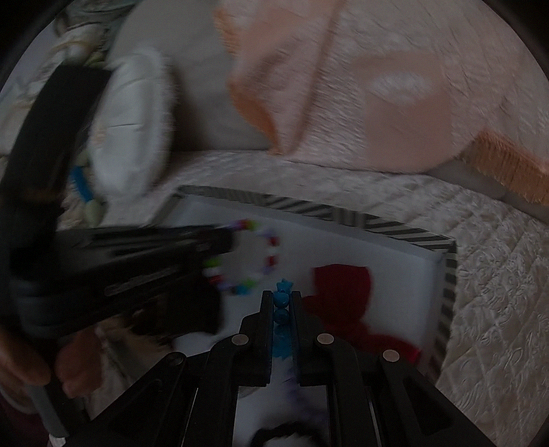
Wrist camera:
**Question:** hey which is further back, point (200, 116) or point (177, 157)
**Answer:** point (177, 157)

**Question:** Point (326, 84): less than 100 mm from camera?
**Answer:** No.

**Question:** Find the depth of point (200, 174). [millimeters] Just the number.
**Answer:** 360

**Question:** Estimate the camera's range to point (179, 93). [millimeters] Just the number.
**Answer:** 316

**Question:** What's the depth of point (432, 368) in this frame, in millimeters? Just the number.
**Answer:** 90

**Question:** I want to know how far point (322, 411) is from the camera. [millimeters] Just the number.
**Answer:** 115

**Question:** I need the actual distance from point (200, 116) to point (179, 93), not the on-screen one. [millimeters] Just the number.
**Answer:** 73

